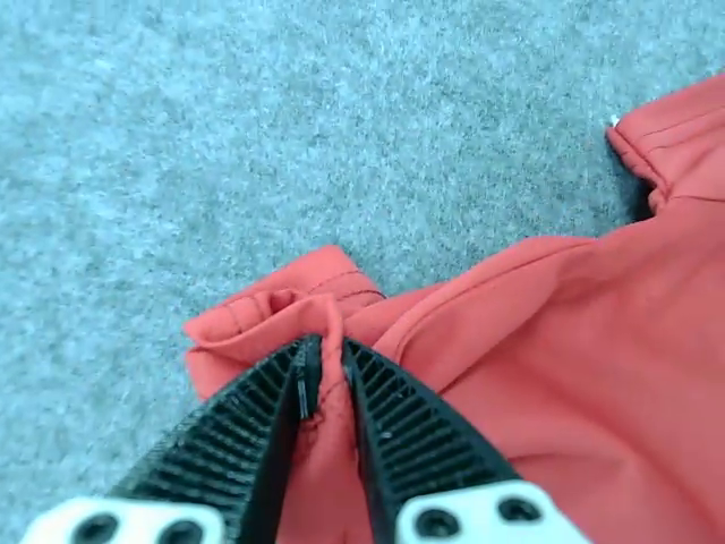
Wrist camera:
From the lens, the point at x=137, y=492 is about eight centimetres away.
The camera is separated from the point at x=593, y=290 by fifteen centimetres.
The point at x=155, y=113 appears at a camera distance of fourteen centimetres.
The picture puts the point at x=585, y=81 at a depth of seventeen centimetres.
The point at x=428, y=268 is more remote from the camera than the point at x=407, y=312 by two centimetres.
The point at x=299, y=98 has a depth from the camera of fifteen centimetres.
The distance of the point at x=593, y=290 from the point at x=155, y=113 is about fourteen centimetres.
